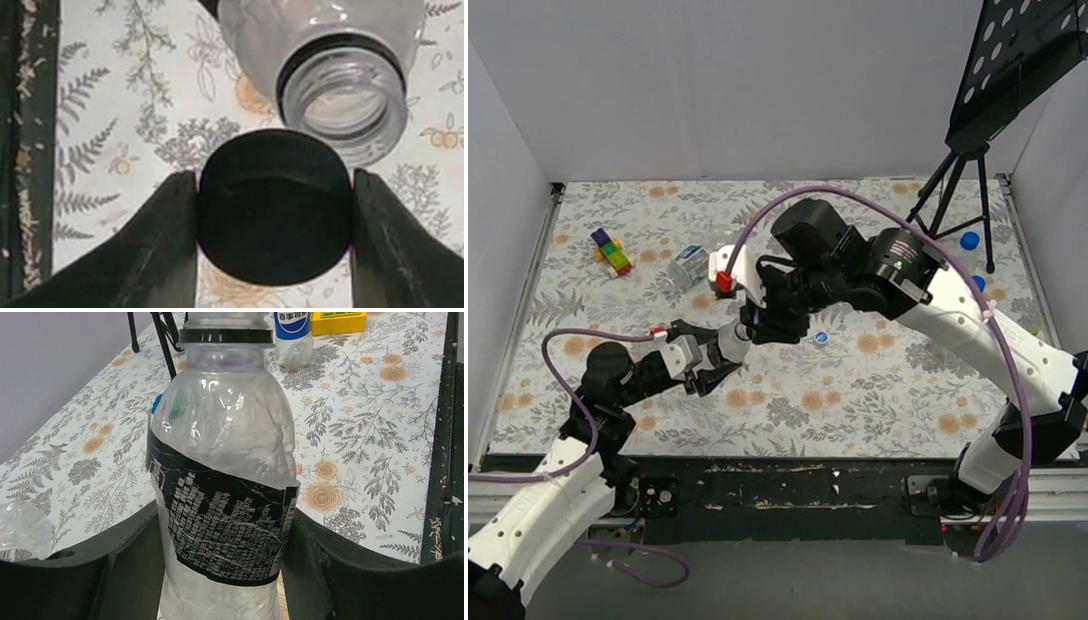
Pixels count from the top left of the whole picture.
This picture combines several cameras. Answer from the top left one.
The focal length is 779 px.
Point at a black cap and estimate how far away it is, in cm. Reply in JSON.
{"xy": [275, 200], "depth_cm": 13.8}
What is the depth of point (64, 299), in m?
0.085
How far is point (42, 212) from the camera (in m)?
0.449
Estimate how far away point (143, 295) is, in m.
0.089
